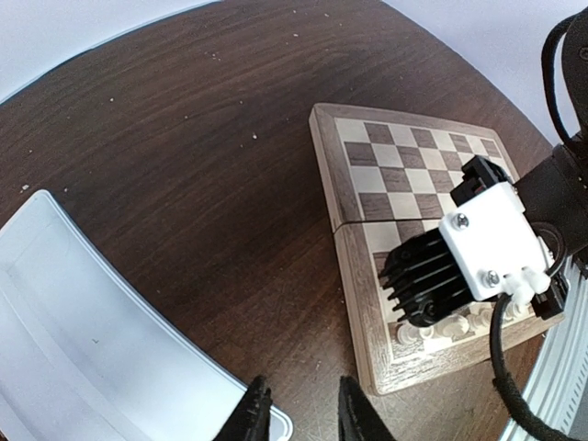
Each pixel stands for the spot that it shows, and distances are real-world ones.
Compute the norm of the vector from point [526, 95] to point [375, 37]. ~34.2 cm
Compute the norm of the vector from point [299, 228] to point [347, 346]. ~11.2 cm
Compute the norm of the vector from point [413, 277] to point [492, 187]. ~5.9 cm
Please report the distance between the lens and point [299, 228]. ~27.6 cm
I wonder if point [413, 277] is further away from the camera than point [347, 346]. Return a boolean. false
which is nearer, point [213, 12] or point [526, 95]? point [213, 12]
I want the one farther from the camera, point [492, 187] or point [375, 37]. point [375, 37]
